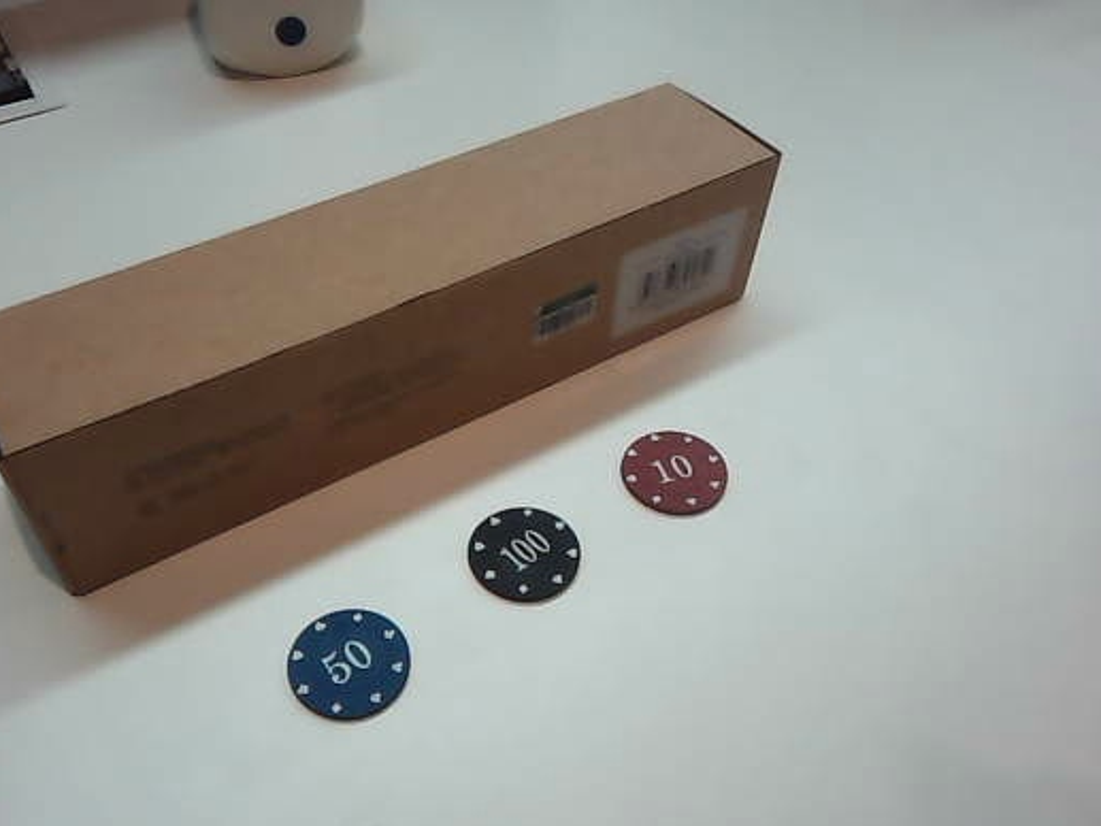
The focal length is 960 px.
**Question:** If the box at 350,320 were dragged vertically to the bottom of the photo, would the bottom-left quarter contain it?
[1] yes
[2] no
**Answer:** 1

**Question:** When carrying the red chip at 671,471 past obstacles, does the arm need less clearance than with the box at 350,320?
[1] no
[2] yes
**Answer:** 2

